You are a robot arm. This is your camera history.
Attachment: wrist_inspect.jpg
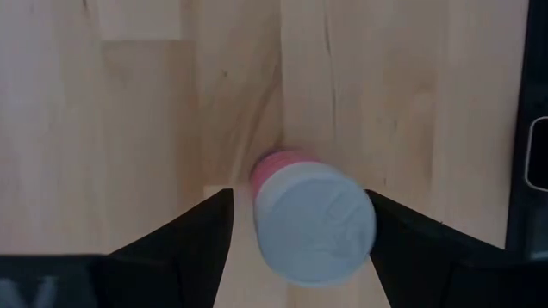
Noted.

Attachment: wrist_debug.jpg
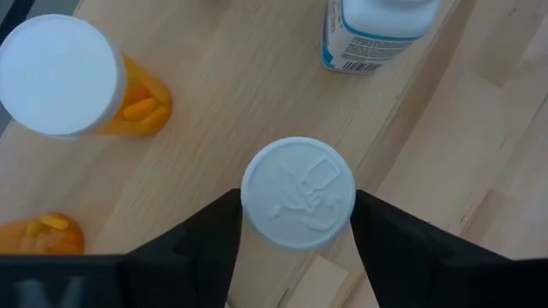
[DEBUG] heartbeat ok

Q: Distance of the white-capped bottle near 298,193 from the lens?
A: 0.087 m.
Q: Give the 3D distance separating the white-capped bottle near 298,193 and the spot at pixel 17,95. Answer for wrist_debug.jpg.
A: 0.105 m.
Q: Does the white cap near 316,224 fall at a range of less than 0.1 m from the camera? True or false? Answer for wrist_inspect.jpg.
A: True.
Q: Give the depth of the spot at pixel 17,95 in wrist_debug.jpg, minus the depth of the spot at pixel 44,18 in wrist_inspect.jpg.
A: -0.039 m.
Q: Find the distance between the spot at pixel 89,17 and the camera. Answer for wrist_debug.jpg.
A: 0.160 m.
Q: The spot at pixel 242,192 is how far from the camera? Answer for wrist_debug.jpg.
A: 0.088 m.
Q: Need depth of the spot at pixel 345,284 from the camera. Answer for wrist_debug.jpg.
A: 0.311 m.
